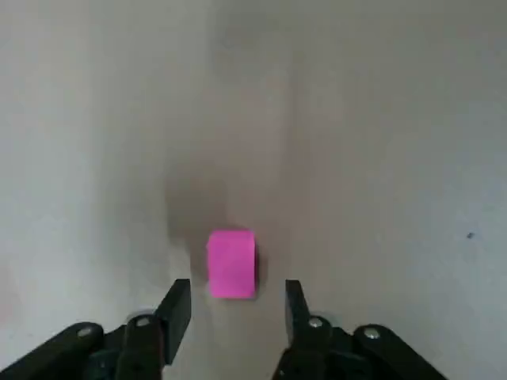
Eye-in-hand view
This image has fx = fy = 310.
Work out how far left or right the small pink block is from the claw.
Left 0.3 centimetres
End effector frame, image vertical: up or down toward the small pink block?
Up
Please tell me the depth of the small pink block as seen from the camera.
Approx. 15.5 centimetres
